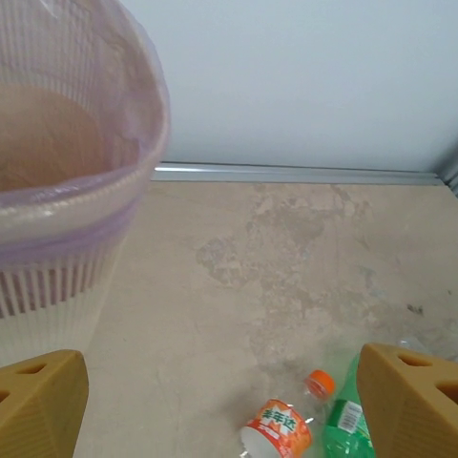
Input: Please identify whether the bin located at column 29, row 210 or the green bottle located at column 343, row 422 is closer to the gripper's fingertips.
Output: the bin
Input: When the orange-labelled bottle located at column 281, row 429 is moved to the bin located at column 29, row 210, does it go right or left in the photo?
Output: left
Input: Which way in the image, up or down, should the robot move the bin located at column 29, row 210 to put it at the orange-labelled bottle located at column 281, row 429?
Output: down
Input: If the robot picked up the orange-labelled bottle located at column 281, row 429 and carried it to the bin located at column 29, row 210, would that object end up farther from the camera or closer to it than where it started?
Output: closer
